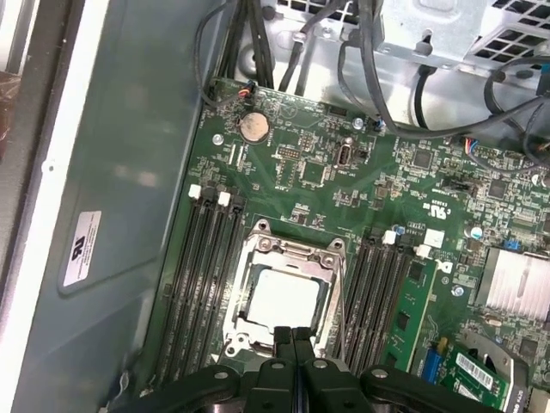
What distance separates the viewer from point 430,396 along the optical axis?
96 millimetres

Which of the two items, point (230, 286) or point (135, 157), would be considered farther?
point (230, 286)

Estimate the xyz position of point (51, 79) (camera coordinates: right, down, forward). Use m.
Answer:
(-0.063, -0.037, 0.096)

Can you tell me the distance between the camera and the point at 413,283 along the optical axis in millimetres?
227

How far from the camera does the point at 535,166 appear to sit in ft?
0.786

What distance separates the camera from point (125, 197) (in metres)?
0.166

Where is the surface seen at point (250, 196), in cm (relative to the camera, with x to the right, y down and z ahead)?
(-1.6, -1.0, 24.6)

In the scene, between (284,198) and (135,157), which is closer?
(135,157)

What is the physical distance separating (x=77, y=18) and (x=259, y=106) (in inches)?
6.18

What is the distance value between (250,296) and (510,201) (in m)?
0.200

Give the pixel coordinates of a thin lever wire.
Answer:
[342,292]

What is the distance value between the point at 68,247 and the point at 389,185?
201 millimetres

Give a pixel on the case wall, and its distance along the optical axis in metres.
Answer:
[112,215], 0.156 metres

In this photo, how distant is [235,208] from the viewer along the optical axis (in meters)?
0.233

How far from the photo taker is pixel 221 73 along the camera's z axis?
0.838ft

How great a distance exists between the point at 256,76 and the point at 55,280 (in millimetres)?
197

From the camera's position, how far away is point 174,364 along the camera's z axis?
0.246 m

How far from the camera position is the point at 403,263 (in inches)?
9.41

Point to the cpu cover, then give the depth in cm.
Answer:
(292, 252), 24.0 cm

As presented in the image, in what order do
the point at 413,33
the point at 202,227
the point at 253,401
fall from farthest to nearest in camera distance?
the point at 202,227, the point at 413,33, the point at 253,401
